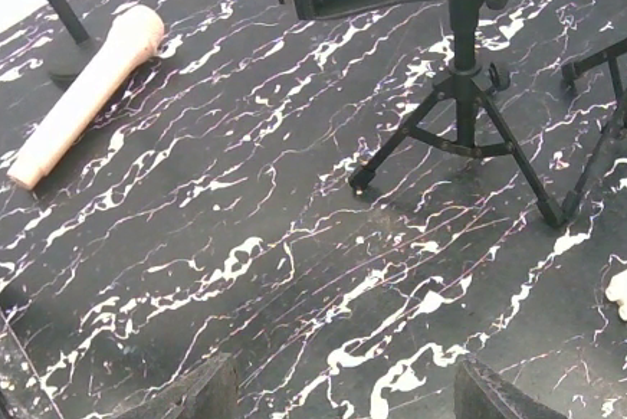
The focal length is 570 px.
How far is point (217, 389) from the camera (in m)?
0.130
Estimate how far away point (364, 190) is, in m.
0.469
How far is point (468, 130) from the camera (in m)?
0.426
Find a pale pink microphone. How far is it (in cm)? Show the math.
Location: (89, 88)
Endpoints: (10, 177), (156, 12)
Span in pixels = sqrt((156 - 10)^2 + (177 - 12)^2) = 220 px
Actual span: about 23.3 cm
Depth = focal length * actual span / span in pixels = 570 * 23.3 / 220 = 60.4 cm
